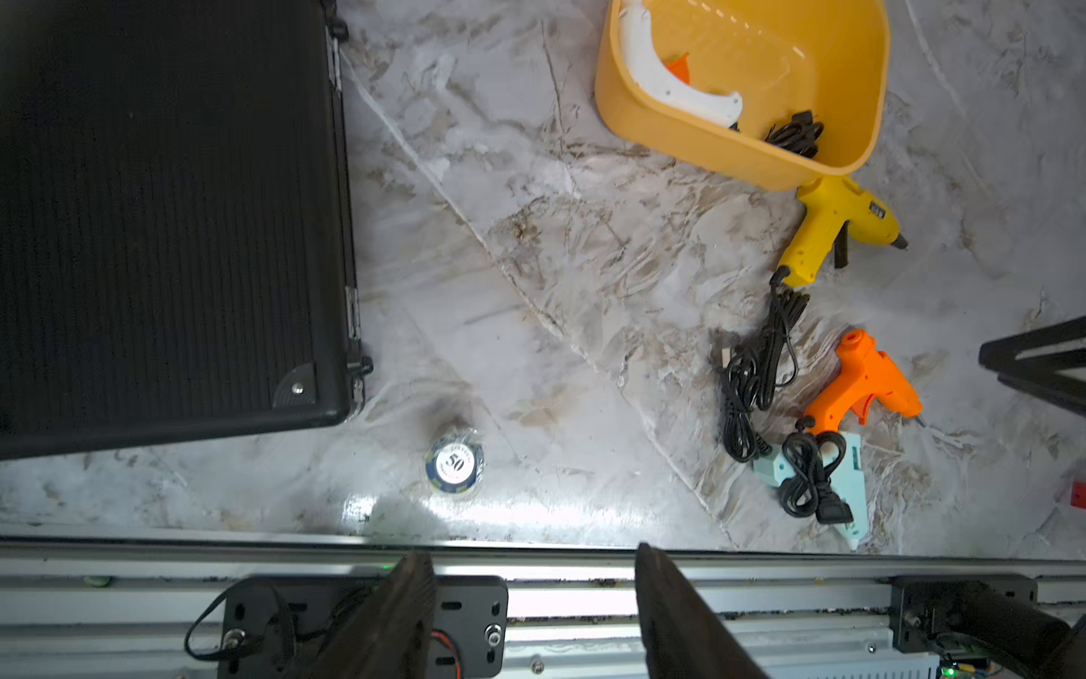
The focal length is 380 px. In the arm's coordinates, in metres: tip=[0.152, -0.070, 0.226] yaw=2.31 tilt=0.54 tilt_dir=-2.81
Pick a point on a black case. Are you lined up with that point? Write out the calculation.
Black case: pixel (179, 329)
Going straight down, the gripper lands at: (473, 426)
Gap right in the image: about -0.168 m
Gap up in the image: about 0.067 m
Image right, in the arm's axes = (cos(yaw), sin(yaw)) = (cos(2.31), sin(2.31)) = (-0.674, 0.739)
Image up, in the arm's axes = (-sin(yaw), cos(yaw)) = (-0.739, -0.674)
Move = gap right * image right + gap up * image up = -0.168 * (-0.674, 0.739) + 0.067 * (-0.739, -0.674) = (0.064, -0.169) m
New position = tip + move = (0.152, -0.070) + (0.064, -0.169) = (0.216, -0.239) m
Length of the move = sqrt(0.064^2 + (-0.169)^2) = 0.181 m
Lined up (within 0.02 m)? 0.181 >= 0.02, so no
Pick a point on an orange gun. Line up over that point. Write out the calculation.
Orange gun: pixel (869, 378)
Going straight down, the gripper lands at: (473, 426)
Gap right in the image: about 0.375 m
Gap up in the image: about 0.033 m
Image right, in the arm's axes = (cos(yaw), sin(yaw)) = (cos(2.31), sin(2.31)) = (-0.674, 0.739)
Image up, in the arm's axes = (-sin(yaw), cos(yaw)) = (-0.739, -0.674)
Move = gap right * image right + gap up * image up = 0.375 * (-0.674, 0.739) + 0.033 * (-0.739, -0.674) = (-0.277, 0.255) m
New position = tip + move = (0.152, -0.070) + (-0.277, 0.255) = (-0.125, 0.185) m
Length of the move = sqrt((-0.277)^2 + 0.255^2) = 0.377 m
Already lined up (within 0.02 m)? 0.377 >= 0.02, so no
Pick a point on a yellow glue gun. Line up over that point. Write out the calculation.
Yellow glue gun: pixel (846, 213)
Going straight down, the gripper lands at: (473, 426)
Gap right in the image: about 0.345 m
Gap up in the image: about 0.178 m
Image right, in the arm's axes = (cos(yaw), sin(yaw)) = (cos(2.31), sin(2.31)) = (-0.674, 0.739)
Image up, in the arm's axes = (-sin(yaw), cos(yaw)) = (-0.739, -0.674)
Move = gap right * image right + gap up * image up = 0.345 * (-0.674, 0.739) + 0.178 * (-0.739, -0.674) = (-0.364, 0.135) m
New position = tip + move = (0.152, -0.070) + (-0.364, 0.135) = (-0.212, 0.065) m
Length of the move = sqrt((-0.364)^2 + 0.135^2) = 0.388 m
Already lined up (within 0.02 m)? 0.388 >= 0.02, so no
